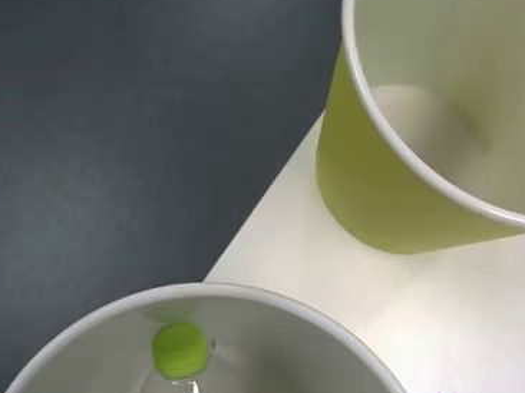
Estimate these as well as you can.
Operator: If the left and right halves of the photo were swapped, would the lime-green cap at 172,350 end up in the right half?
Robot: yes
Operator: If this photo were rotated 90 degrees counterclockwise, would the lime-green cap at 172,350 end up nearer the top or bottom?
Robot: bottom
